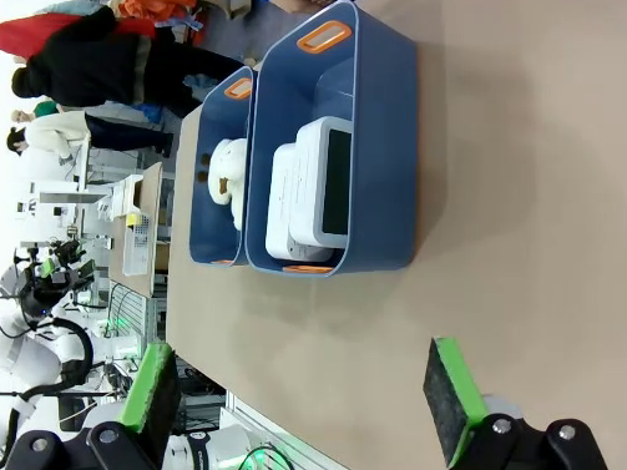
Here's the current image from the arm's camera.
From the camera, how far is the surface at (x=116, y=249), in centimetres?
253.9 centimetres
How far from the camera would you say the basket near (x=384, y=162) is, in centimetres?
40.7 centimetres
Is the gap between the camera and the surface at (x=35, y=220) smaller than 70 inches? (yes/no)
no
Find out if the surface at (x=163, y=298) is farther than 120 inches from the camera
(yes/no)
no
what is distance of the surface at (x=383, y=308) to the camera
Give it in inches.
18.8 inches
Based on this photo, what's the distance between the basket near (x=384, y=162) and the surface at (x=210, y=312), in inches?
22.6 inches
